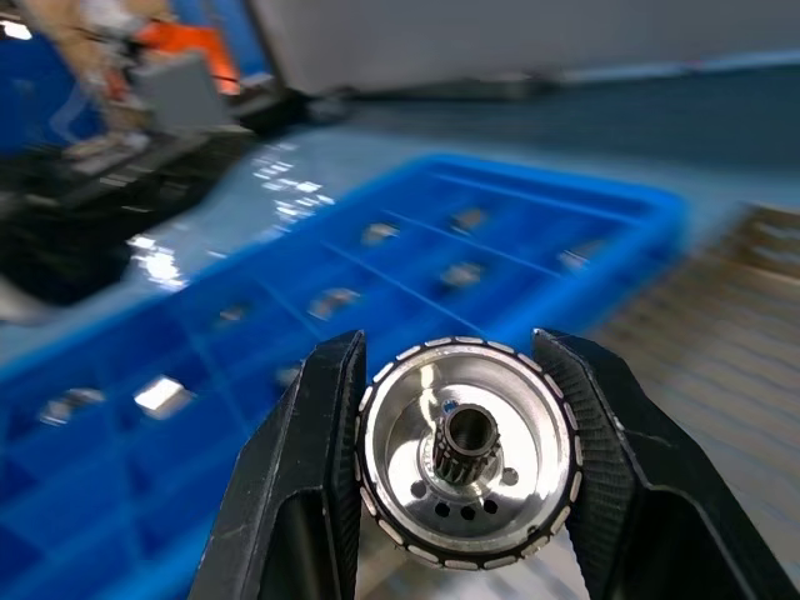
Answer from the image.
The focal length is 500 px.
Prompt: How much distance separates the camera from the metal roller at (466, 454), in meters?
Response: 0.071 m

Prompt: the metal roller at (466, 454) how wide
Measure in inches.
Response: 1.3 in

